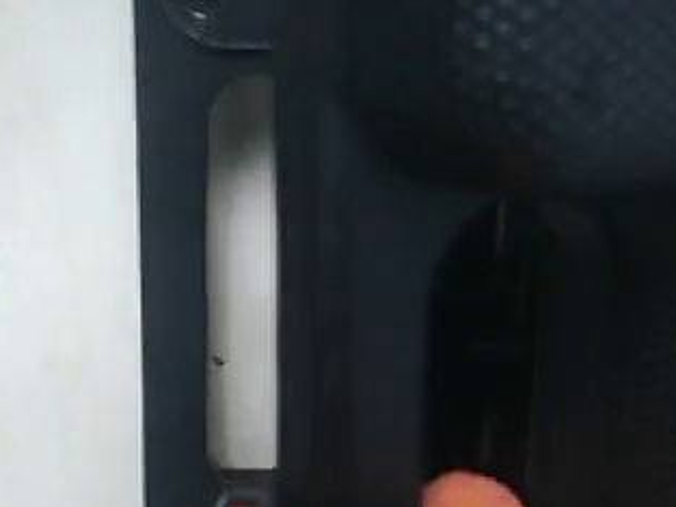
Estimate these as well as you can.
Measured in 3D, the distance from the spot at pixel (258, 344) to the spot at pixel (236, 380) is 0.010 meters.
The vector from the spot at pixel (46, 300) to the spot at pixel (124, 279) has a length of 0.019 meters.
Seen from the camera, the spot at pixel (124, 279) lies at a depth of 0.246 meters.
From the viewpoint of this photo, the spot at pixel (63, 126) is 0.237 meters away.
